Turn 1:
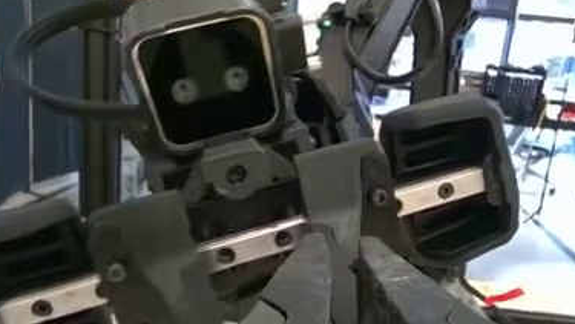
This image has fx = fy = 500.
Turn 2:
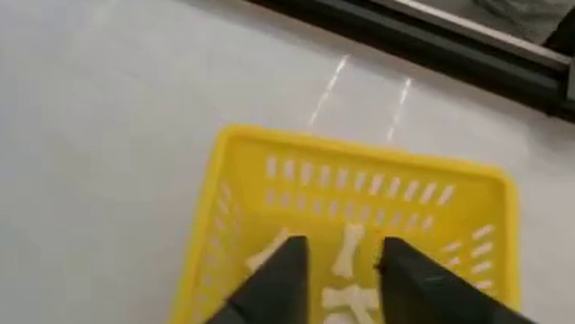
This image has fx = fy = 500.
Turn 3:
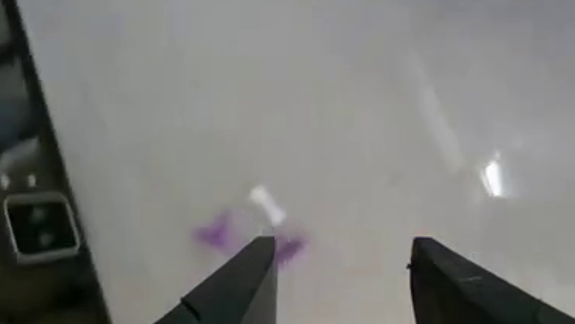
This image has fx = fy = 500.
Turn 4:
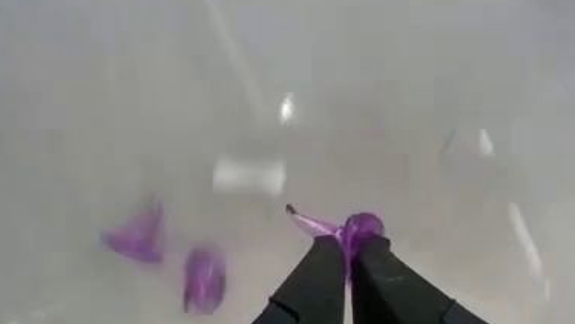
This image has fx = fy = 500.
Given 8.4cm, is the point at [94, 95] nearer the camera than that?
no

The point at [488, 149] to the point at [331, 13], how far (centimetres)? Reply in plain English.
Estimated: 6.8cm.

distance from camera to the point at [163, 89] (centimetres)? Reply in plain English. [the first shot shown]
The depth is 15.7cm.

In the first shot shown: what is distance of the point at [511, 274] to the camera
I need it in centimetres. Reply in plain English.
Approximately 277.0cm.

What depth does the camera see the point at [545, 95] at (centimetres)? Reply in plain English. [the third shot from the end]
That's 25.6cm.

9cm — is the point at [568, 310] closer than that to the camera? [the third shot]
no

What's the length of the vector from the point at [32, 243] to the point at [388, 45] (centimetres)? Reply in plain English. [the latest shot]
Around 14.4cm, point to point.

